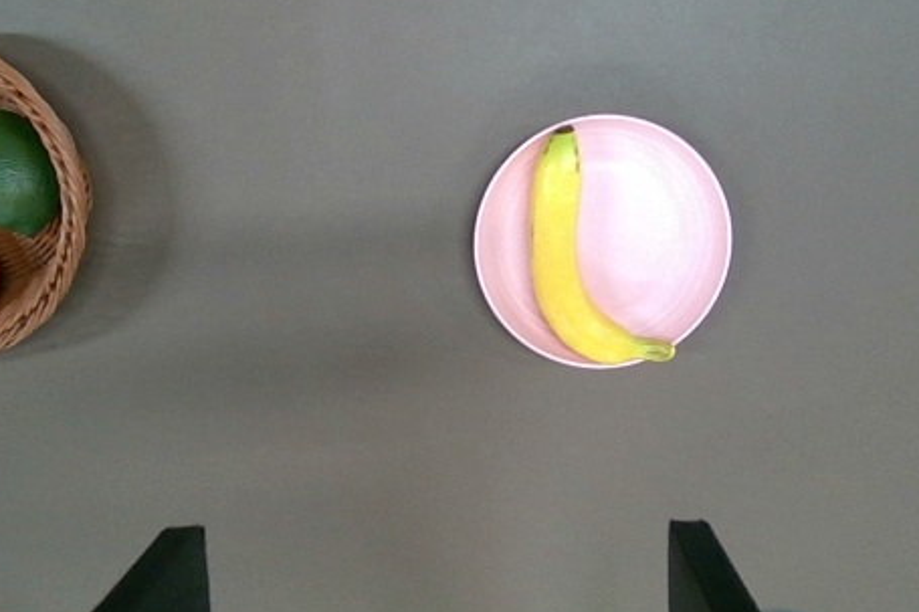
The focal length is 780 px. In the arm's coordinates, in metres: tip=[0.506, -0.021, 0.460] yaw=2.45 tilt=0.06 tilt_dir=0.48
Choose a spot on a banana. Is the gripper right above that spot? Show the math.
Banana: at (560, 259)
Where the gripper would land: (484, 228)
Gap right in the image ≈ 0.057 m
Gap up in the image ≈ -0.023 m
Image right, in the arm's axes = (cos(yaw), sin(yaw)) = (cos(2.45), sin(2.45)) = (-0.770, 0.638)
Image up, in the arm's axes = (-sin(yaw), cos(yaw)) = (-0.638, -0.770)
Move = gap right × image right + gap up × image up = 0.057 × (-0.770, 0.638) + (-0.023) × (-0.638, -0.770) = (-0.029, 0.054) m
Target = tip + move = (0.506, -0.021) + (-0.029, 0.054) = (0.477, 0.033) m
Distance to move = √((-0.029)² + 0.054²) = 0.061 m
Lined up (within 0.02 m)? 0.061 ≥ 0.02, so no
